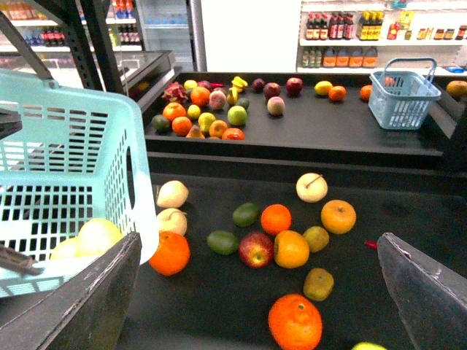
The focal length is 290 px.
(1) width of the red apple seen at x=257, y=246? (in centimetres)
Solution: ~8.0 cm
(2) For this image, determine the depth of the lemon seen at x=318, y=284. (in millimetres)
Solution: ~620 mm
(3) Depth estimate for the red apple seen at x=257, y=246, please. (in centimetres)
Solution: ~67.3 cm
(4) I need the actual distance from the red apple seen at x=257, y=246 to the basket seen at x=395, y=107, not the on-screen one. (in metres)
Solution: ~0.954 m
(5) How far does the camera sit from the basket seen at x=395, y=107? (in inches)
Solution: ~48.2 in
